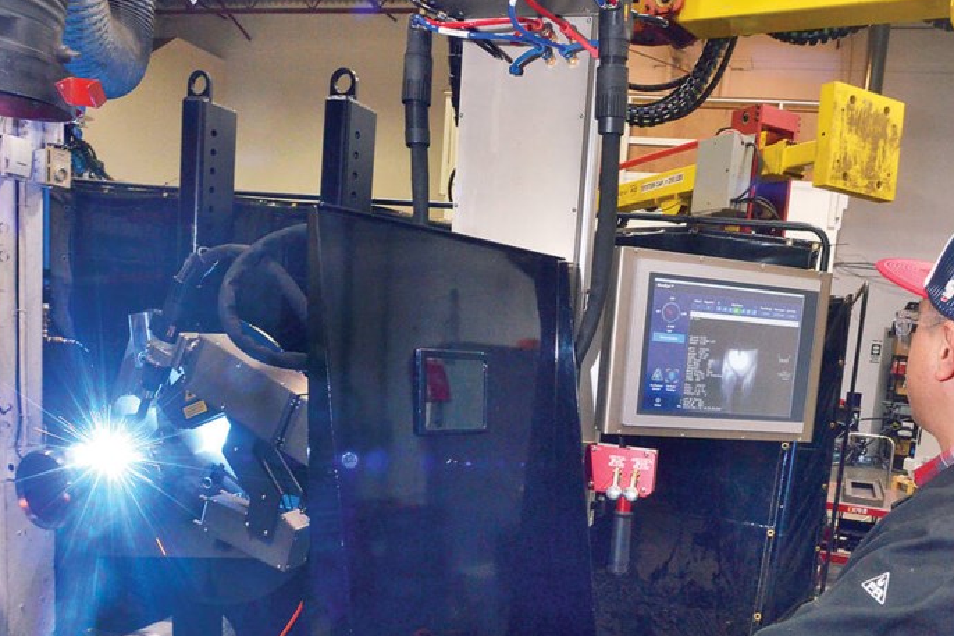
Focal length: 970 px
The estimated width of the computer monitor is 0.47 meters.
The camera is separated from the computer monitor by 2.09 meters.
